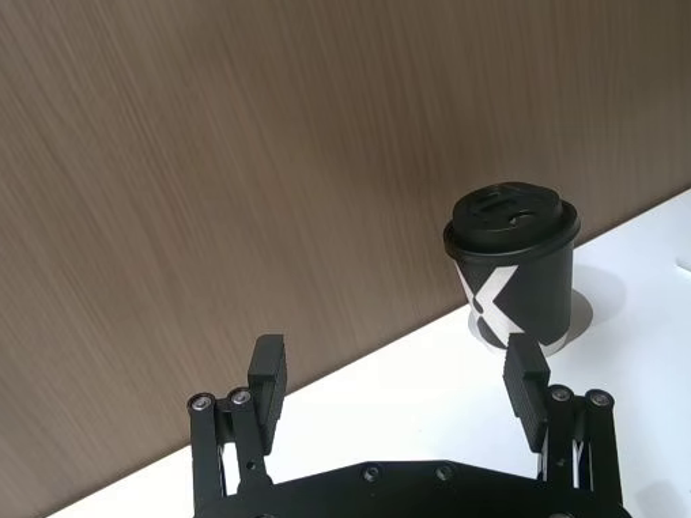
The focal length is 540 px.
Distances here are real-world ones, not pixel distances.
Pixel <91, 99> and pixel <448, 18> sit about 24.3 cm from each other.
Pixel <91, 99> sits 31.3 cm from the camera.
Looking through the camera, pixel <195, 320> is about 38.1 cm away.
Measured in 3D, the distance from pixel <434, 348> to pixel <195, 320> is 18.4 cm.
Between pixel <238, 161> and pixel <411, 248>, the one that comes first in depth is pixel <238, 161>.
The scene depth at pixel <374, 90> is 37.4 cm.
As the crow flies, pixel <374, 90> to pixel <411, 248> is 12.7 cm.
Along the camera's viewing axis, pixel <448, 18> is 37.6 cm out.
